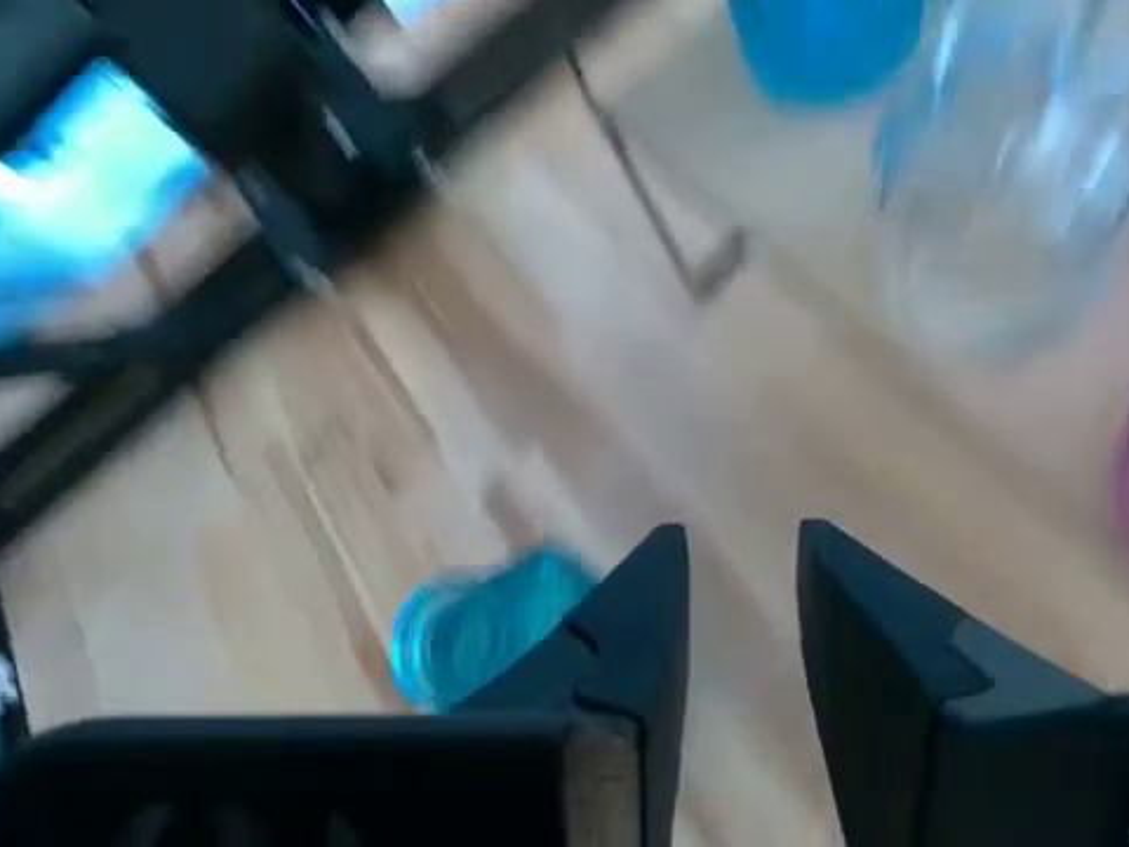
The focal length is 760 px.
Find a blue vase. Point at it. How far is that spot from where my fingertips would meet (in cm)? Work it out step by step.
Where the fingertips would meet: at (743, 553), depth ~ 10.9 cm
Blue vase: at (826, 48), depth ~ 25.0 cm
Forward = object depth - fingertip depth = 25.0 - 10.9 = 14.1 cm
Right of the fingertips ~ 4.1 cm
Down from the fingertips ~ -14.2 cm
Straight-line distance = sqrt(forward**2 + right**2 + down**2) = sqrt(14.1**2 + 4.1**2 + (-14.2)**2) = 20.4 cm
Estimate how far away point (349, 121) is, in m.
0.491
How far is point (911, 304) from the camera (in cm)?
38.7
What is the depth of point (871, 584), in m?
0.083
